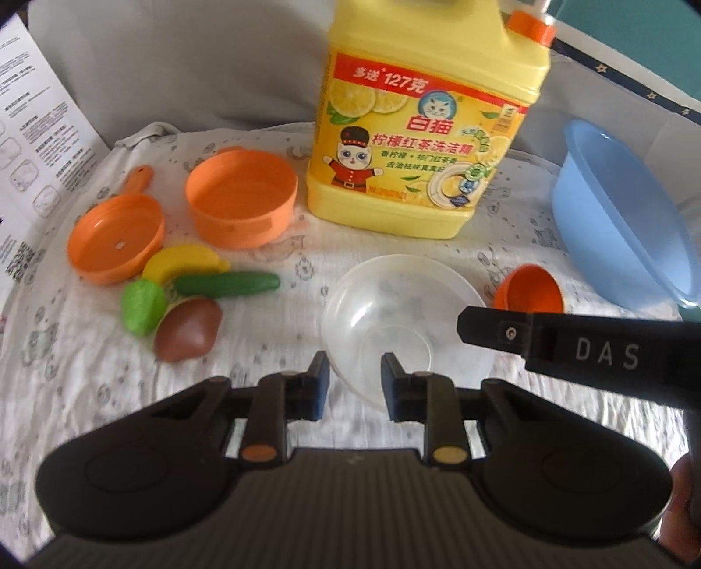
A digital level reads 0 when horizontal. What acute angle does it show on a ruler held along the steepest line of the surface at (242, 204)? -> Approximately 6°.
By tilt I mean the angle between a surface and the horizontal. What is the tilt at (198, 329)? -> Approximately 48°.
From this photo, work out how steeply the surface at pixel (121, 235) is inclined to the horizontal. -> Approximately 8°.
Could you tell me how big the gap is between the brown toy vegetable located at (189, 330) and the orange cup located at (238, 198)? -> Approximately 4.8 centimetres.
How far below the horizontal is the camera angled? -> Approximately 57°.
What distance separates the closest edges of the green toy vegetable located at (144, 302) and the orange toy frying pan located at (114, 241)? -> Approximately 2.2 centimetres.
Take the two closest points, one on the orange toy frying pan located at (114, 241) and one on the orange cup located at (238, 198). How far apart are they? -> Approximately 2.3 centimetres.
